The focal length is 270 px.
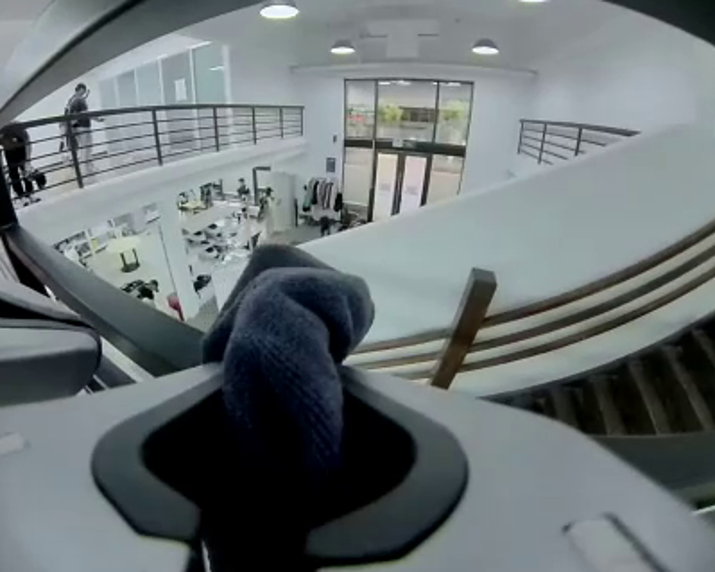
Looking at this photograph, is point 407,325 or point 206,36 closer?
point 407,325

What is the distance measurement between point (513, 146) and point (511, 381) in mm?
6575

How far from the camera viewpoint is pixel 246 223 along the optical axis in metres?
5.607

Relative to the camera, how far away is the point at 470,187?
7.047 meters

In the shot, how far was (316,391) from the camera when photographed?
82mm

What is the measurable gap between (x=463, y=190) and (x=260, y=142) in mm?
5431

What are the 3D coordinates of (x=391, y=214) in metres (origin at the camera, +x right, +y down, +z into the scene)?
(1.073, -2.125, 8.132)

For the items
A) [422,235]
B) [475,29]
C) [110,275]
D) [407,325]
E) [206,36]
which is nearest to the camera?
[422,235]

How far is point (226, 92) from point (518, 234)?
17.404ft

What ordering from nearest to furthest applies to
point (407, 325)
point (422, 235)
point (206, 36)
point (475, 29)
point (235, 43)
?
point (422, 235) < point (407, 325) < point (206, 36) < point (235, 43) < point (475, 29)

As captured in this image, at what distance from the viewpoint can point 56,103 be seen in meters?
2.967

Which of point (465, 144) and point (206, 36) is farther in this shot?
point (465, 144)

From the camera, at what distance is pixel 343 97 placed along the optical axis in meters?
6.327

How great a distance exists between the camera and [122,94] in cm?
411.5

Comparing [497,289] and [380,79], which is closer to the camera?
[497,289]

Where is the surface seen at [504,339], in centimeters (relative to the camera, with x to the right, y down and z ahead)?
(95.3, 36.1, 176.3)

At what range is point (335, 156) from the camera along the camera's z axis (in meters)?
7.284

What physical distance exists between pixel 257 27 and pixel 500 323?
5914 mm

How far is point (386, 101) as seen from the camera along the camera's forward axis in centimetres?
636.4

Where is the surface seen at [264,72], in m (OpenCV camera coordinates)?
(-1.887, -4.791, 4.672)

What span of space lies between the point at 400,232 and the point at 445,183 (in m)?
6.580

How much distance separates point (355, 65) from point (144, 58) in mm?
5239

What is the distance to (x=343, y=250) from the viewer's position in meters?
1.794
